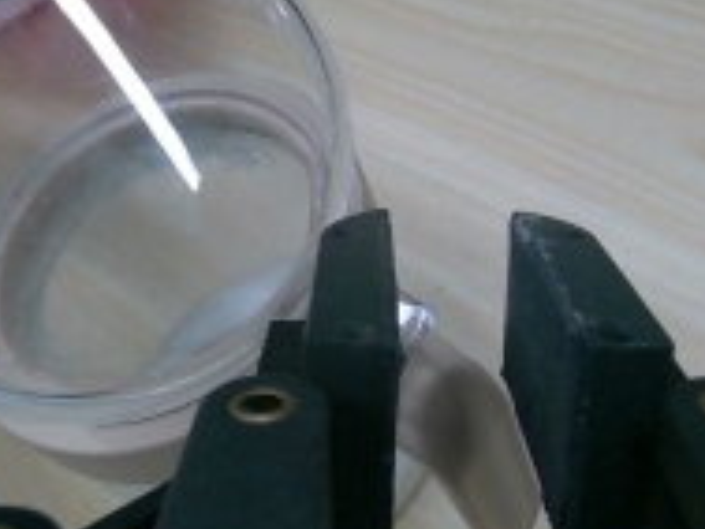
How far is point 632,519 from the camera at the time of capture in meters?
0.076

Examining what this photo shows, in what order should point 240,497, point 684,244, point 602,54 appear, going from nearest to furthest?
point 240,497
point 684,244
point 602,54

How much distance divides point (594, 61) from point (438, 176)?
0.067m

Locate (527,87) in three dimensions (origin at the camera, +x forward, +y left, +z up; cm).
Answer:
(26.3, -5.8, 5.8)

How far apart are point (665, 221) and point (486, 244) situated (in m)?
0.051

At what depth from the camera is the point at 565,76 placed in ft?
0.859

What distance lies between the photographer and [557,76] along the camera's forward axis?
263 mm

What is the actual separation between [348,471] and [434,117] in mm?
205

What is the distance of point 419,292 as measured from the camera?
0.234 meters

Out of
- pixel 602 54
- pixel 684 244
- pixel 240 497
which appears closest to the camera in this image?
pixel 240 497

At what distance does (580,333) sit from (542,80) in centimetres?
20.6

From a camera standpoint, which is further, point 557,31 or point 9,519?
point 557,31

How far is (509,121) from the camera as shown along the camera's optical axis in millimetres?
258

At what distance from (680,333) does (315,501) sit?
175 mm

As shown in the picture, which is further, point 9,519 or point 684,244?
point 684,244

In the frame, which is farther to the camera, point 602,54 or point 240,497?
point 602,54

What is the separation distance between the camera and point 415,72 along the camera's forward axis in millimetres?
279

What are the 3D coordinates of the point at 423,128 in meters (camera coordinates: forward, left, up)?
(0.265, -0.024, 0.045)

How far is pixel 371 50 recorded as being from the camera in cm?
29.0

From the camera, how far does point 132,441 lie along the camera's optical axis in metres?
0.114

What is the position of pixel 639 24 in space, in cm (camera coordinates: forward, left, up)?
(26.6, -9.7, 8.1)

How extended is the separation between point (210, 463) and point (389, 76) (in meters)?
0.234

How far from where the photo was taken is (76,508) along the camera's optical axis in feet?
0.742
